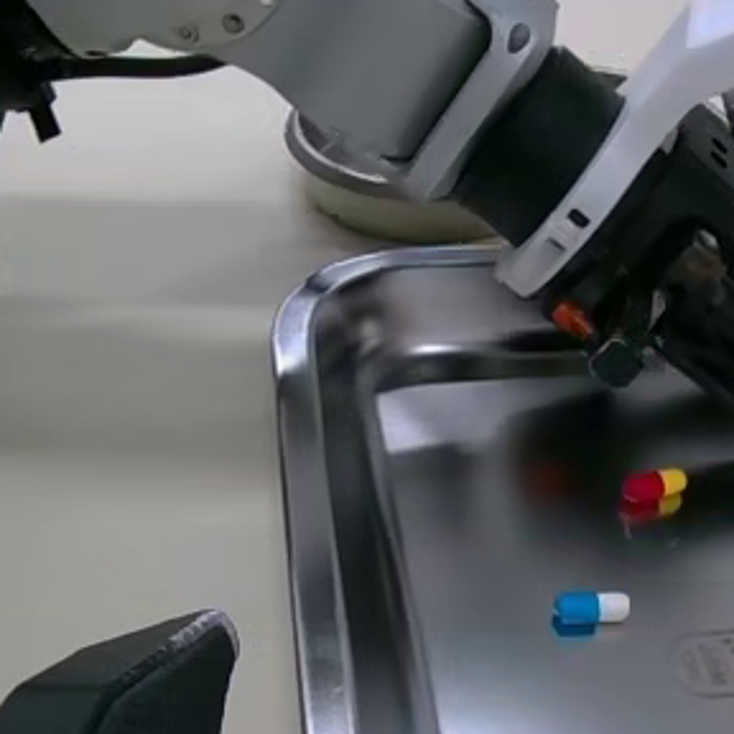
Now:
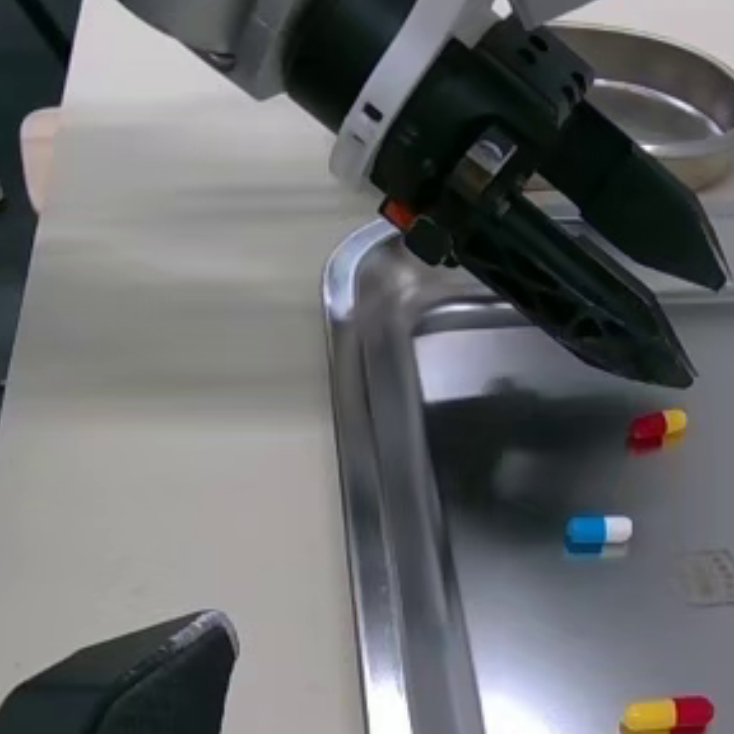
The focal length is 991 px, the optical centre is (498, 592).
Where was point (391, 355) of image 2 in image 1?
[352, 412]
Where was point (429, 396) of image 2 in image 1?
[395, 457]
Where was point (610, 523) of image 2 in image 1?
[604, 600]
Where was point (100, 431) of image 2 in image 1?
[16, 503]
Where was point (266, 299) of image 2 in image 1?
[212, 353]
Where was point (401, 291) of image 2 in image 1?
[362, 342]
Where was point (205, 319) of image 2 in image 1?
[143, 376]
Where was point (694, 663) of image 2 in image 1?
out of view
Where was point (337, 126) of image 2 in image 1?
moved
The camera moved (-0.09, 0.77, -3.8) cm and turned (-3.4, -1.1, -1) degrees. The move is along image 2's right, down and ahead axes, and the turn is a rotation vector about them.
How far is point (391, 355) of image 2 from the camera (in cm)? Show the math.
Match in image 1: (352, 412)
Lens distortion: small
With the camera's turn undone = (352, 412) rotated by (3.4, 1.1, 1) degrees = (373, 349)
Disparity in x = 373 - 391 = -18 px
Pixels from centre = 373 - 498 = -125 px
Depth = (focal length × move right - pixels from centre × move ahead) / disparity = (991 × (-0.09) - (-125) × (-3.8)) / (-18) = (-89.19 - 475) / (-18) = -564.19 / (-18) = 31.3 cm
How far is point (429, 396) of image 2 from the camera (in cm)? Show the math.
Match in image 1: (395, 457)
Lens distortion: small
With the camera's turn undone = (395, 457) rotated by (3.4, 1.1, 1) degrees = (416, 395)
Disparity in x = 416 - 429 = -13 px
Pixels from centre = 416 - 498 = -82 px
Depth = (focal length × move right - pixels from centre × move ahead) / disparity = (991 × (-0.09) - (-82) × (-3.8)) / (-13) = (-89.19 - 311.6) / (-13) = -400.79 / (-13) = 30.8 cm
